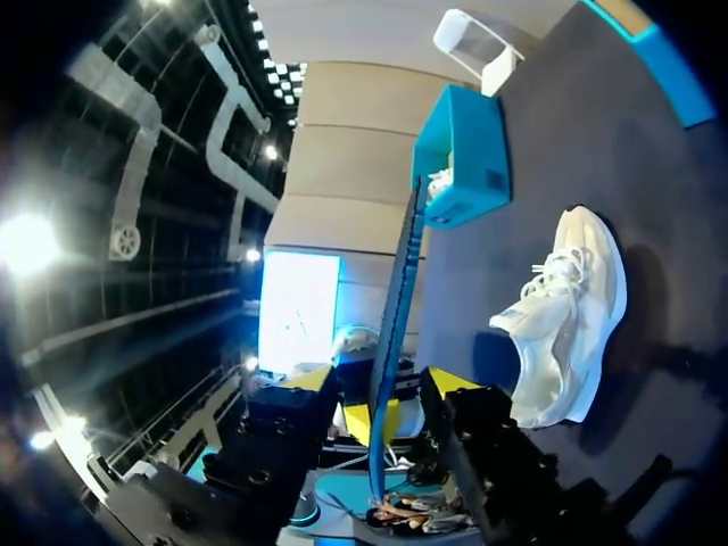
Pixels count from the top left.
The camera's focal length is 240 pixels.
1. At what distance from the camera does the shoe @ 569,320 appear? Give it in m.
0.185 metres.
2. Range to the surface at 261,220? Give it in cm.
532.7 centimetres.
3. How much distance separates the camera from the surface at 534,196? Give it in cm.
36.0 centimetres.
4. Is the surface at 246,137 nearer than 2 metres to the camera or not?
No.
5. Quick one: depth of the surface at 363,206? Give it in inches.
90.1 inches.
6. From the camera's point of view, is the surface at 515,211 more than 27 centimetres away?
Yes.
